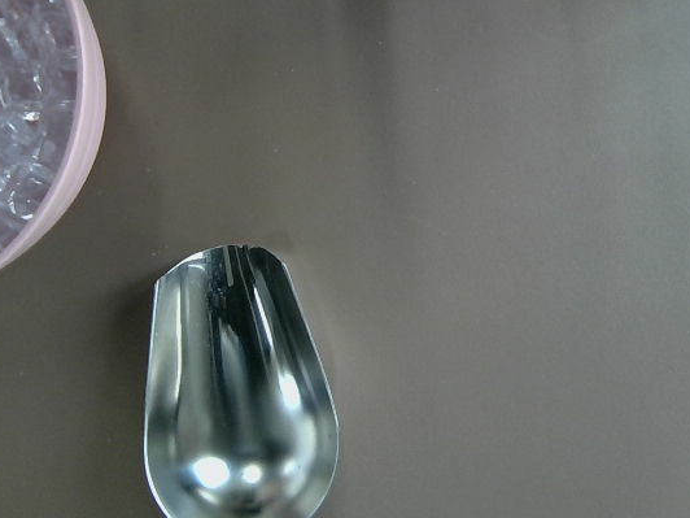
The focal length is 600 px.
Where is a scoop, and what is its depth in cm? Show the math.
Position in the image: (241, 421)
Edges: (147, 381), (326, 381)
Size in pixels = 326 - 147 = 179 px
Physical size ~ 9.1 cm
Depth = focal length * physical size / size in pixels = 600 * 9.1 / 179 = 30.5 cm
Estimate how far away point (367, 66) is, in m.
0.336
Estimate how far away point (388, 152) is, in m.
0.337
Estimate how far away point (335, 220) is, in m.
0.337
